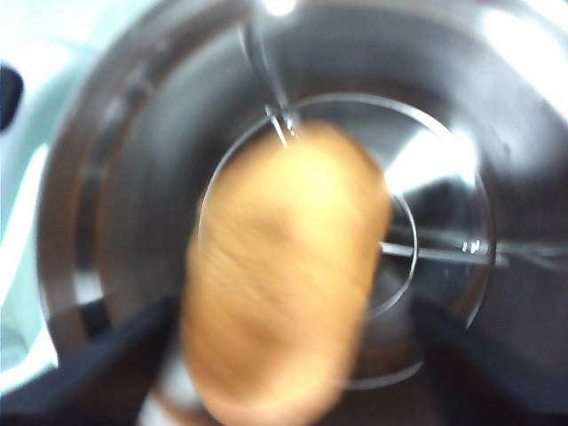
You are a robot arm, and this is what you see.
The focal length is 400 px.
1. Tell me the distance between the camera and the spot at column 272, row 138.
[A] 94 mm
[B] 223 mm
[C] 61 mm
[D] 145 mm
D
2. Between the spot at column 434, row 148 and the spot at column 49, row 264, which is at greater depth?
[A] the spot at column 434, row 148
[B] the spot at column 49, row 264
A
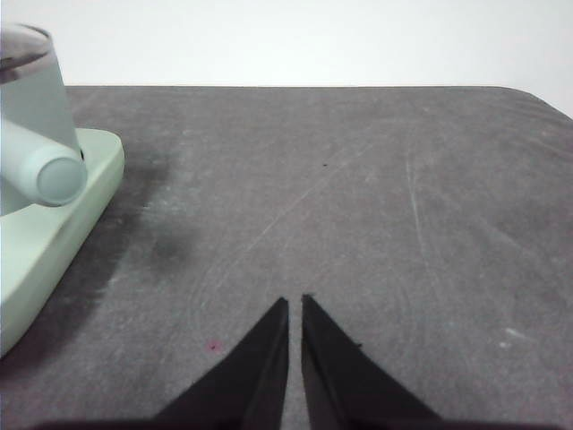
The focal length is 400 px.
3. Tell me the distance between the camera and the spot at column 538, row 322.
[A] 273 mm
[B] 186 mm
A
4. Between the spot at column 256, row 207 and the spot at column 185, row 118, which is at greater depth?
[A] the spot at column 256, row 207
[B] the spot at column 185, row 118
B
